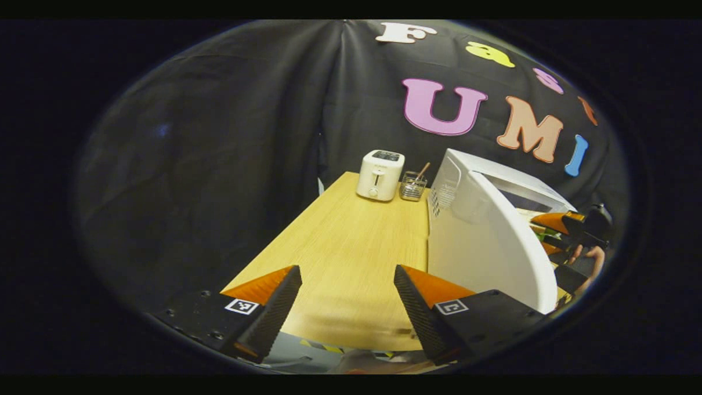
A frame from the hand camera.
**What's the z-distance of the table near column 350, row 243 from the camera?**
40.0 cm

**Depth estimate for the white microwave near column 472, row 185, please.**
27.2 cm

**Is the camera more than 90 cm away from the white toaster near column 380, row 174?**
no

